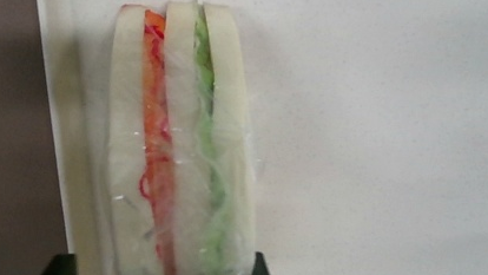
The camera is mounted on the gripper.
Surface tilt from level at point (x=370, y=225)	0°
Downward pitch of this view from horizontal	73°
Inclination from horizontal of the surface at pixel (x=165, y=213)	28°
